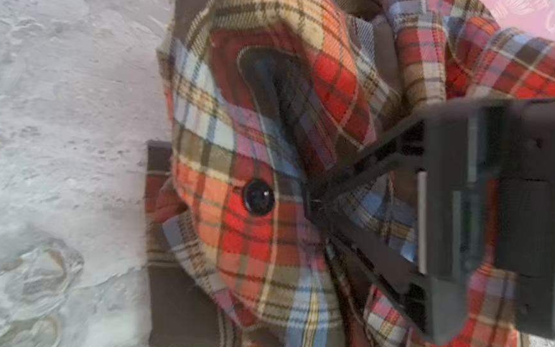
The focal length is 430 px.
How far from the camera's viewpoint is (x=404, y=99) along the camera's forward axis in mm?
192

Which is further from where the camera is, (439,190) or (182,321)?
(182,321)

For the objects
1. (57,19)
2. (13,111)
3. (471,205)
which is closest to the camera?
(471,205)

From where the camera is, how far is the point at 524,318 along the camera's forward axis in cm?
10.5

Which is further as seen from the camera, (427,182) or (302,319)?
(302,319)

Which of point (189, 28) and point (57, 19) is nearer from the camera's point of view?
point (189, 28)

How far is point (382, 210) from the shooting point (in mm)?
169

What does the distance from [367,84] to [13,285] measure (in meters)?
0.158

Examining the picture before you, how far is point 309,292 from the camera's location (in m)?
0.176

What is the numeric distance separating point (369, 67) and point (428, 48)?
1.47 inches

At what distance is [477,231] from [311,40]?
0.273ft

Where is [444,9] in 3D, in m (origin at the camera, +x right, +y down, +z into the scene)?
(0.084, -0.076, 0.212)

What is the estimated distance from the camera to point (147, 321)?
0.686 ft

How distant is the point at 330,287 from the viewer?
0.597 ft

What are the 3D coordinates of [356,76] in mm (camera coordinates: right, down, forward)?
(31, -34, 168)

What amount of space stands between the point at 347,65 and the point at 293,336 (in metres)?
0.102

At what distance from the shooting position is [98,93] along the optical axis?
0.848ft

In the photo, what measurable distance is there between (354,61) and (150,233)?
0.128 m

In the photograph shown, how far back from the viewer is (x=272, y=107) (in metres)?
0.182

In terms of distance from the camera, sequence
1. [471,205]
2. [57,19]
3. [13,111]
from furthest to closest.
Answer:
[57,19]
[13,111]
[471,205]

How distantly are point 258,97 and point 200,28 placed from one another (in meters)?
0.029

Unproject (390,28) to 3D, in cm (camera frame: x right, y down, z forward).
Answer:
(5.5, -6.3, 20.7)

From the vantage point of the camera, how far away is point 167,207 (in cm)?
22.8
